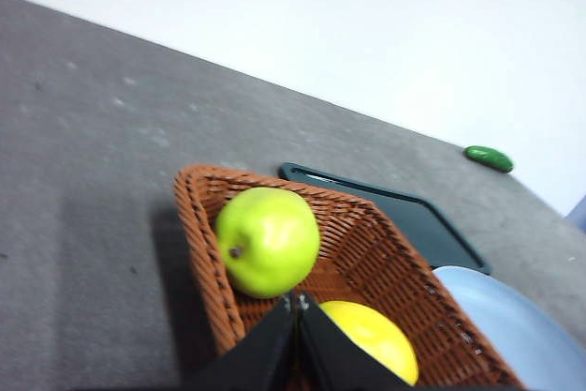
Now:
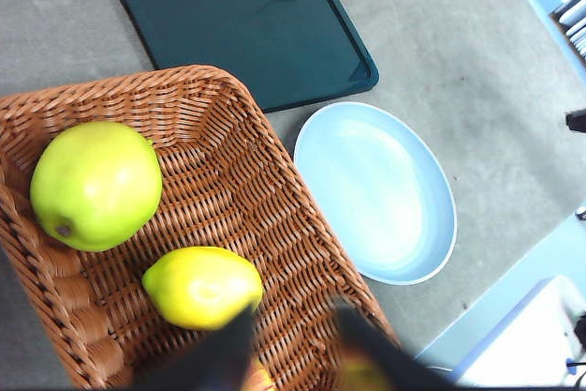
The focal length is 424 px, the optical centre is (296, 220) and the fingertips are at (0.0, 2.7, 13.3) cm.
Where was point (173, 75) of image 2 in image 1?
[327, 192]
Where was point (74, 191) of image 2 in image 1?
[259, 213]
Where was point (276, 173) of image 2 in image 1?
[418, 281]
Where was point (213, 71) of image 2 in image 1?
[359, 198]
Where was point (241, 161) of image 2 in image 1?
[378, 276]
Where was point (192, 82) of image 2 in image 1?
[341, 202]
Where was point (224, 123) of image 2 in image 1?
[363, 243]
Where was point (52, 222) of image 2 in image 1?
[229, 242]
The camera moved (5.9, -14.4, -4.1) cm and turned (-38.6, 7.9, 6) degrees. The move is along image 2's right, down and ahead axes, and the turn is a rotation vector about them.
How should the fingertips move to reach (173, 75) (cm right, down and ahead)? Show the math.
Match in image 1: (327, 192)
Lens distortion: small
Without the rotation = (327, 192) rotated by (38.6, -7.9, -6) degrees = (243, -168)
Parallax in y = -168 - 75 = -243 px
Pixels from centre = -168 - 220 = -388 px
Depth = (focal length · move down - pixels from centre · move ahead) / parallax = (424 · (-14.4) - (-388) · (-4.1)) / (-243) = (-6105.6 - 1590.8) / (-243) = -7696.4 / (-243) = 31.7 cm
Right of the camera ≈ -9.1 cm
Down from the camera ≈ -10.7 cm
Offset = (right, down, depth) - fingertips = (-9.1, -10.7, 31.7) - (0.0, 2.7, 13.3) = (-9.1, -13.4, 18.4) cm
Between the fingers? no
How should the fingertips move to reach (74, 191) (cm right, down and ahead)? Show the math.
Match in image 1: (259, 213)
Lens distortion: small
Without the rotation = (259, 213) rotated by (38.6, -7.9, -6) degrees = (157, -125)
Parallax in y = -125 - 191 = -316 px
Pixels from centre = -125 - 220 = -345 px
Depth = (focal length · move down - pixels from centre · move ahead) / parallax = (424 · (-14.4) - (-345) · (-4.1)) / (-316) = (-6105.6 - 1414.5) / (-316) = -7520.1 / (-316) = 23.8 cm
Right of the camera = (x - centre x) · depth / focal length = (74 - 296) · 23.8 / 424 = -12.5 cm
Down from the camera = (y - centre y) · depth / focal length = (191 - 220) · 23.8 / 424 = -1.6 cm
Offset = (right, down, depth) - fingertips = (-12.5, -1.6, 23.8) - (0.0, 2.7, 13.3) = (-12.5, -4.3, 10.5) cm
Between the fingers? no
